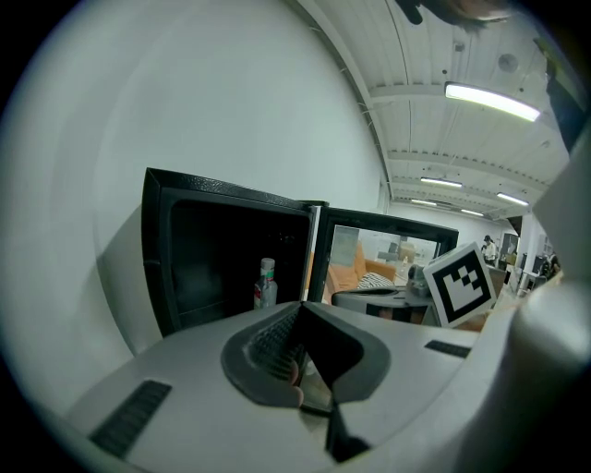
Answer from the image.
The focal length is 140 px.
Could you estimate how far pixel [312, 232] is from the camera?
It's roughly 40.7 centimetres from the lens.
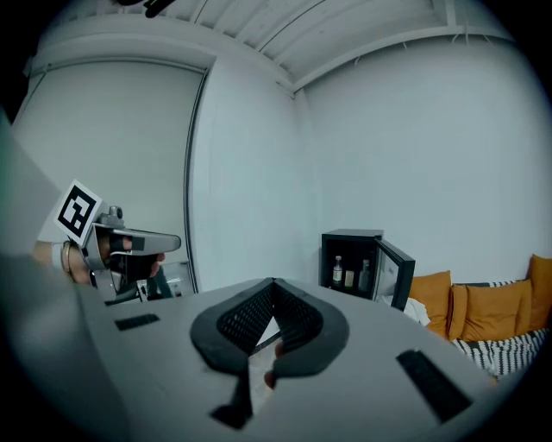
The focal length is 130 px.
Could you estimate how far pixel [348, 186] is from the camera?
It's roughly 102.1 centimetres from the lens.
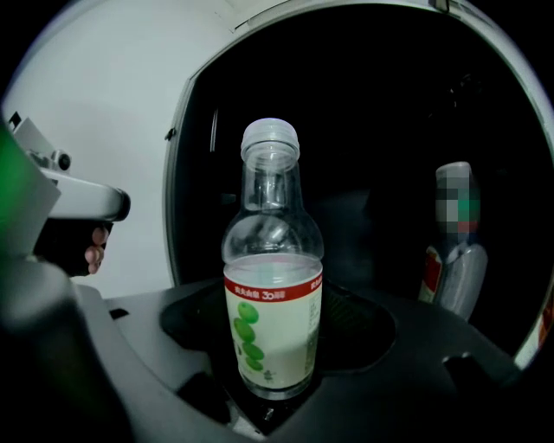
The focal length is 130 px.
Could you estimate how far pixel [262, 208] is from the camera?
It's roughly 7.5 centimetres from the lens.
